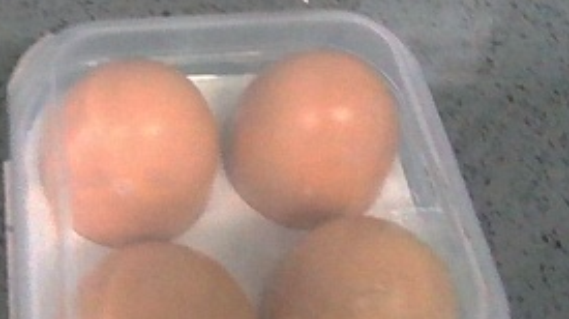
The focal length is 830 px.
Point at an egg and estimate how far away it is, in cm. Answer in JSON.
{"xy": [129, 160], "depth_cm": 17.1}
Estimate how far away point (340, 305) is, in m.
0.164
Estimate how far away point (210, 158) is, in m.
0.184
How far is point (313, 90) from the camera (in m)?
0.189
